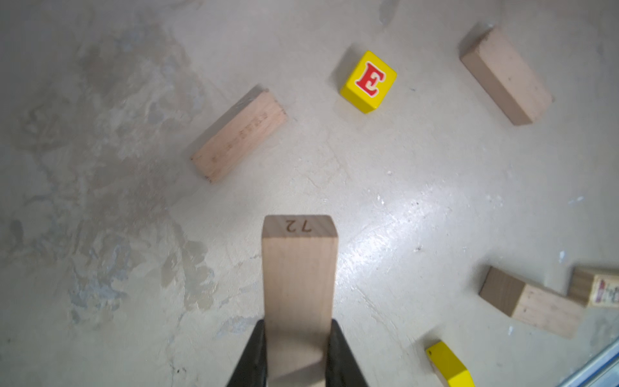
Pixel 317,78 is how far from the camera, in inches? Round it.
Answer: Roughly 7 in.
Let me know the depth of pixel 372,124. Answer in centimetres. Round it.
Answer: Roughly 18 cm.
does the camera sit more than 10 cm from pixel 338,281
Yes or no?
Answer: Yes.
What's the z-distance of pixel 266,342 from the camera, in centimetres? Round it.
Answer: Roughly 8 cm.
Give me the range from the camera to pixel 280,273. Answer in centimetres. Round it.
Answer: Roughly 7 cm.
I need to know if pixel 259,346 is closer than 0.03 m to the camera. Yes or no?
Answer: No.
